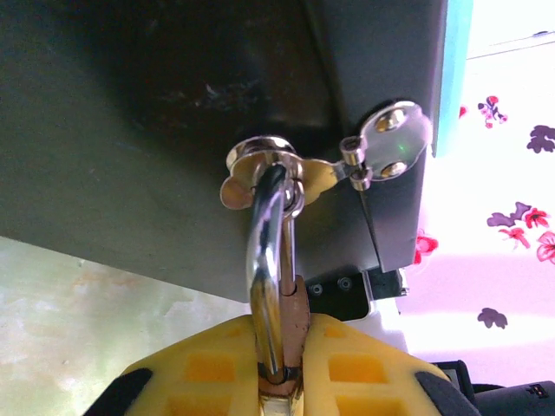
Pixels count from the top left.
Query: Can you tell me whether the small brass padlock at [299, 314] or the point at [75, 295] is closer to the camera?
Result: The small brass padlock at [299, 314].
